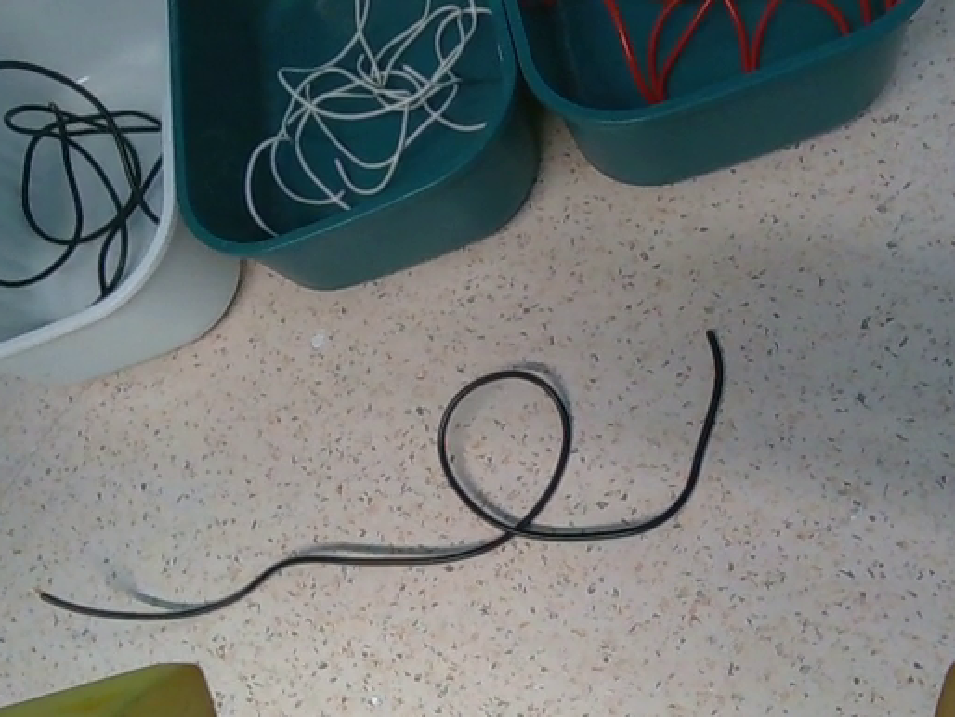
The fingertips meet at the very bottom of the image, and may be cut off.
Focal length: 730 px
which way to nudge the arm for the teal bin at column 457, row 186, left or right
left

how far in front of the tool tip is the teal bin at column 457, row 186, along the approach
Looks like 24.2 centimeters.

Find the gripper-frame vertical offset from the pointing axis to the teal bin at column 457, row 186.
Shift 3.0 centimeters up.

